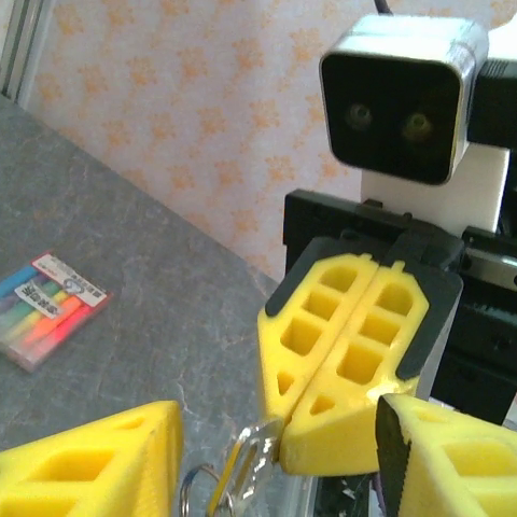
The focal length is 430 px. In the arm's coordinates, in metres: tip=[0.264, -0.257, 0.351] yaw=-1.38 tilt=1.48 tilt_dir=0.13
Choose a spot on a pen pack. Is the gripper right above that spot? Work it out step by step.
Pen pack: pixel (30, 308)
Where the gripper would land: (261, 437)
Gap right in the picture ~ -0.117 m
Gap up in the picture ~ 0.278 m
Picture right, in the arm's axes = (cos(yaw), sin(yaw)) = (cos(-1.38), sin(-1.38)) = (0.190, -0.982)
Picture up, in the arm's axes = (-sin(yaw), cos(yaw)) = (0.982, 0.190)
Move = gap right * picture right + gap up * picture up = -0.117 * (0.190, -0.982) + 0.278 * (0.982, 0.190) = (0.251, 0.168) m
Target = tip + move = (0.264, -0.257) + (0.251, 0.168) = (0.515, -0.089) m
Length of the move = sqrt(0.251**2 + 0.168**2) = 0.302 m
Lined up (within 0.02 m)? 0.302 >= 0.02, so no
